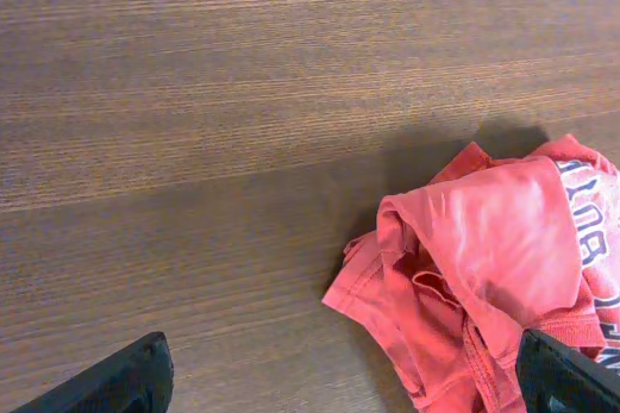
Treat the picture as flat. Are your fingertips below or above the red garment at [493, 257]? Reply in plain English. In the picture, the fingertips are below the red garment at [493, 257].
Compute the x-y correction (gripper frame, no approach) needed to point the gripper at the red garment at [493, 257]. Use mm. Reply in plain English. Shift 85 millimeters right and 49 millimeters down.
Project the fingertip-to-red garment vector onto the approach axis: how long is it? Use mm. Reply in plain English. 120 millimeters in the pointing direction.
